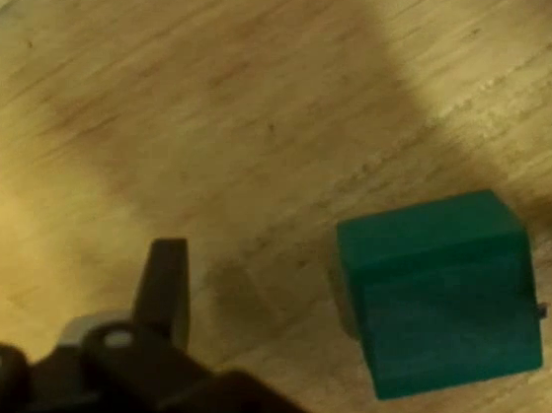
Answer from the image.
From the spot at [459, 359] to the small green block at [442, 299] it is 0.6 in.
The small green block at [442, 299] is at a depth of 6.1 in.
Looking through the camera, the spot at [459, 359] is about 6.3 in away.
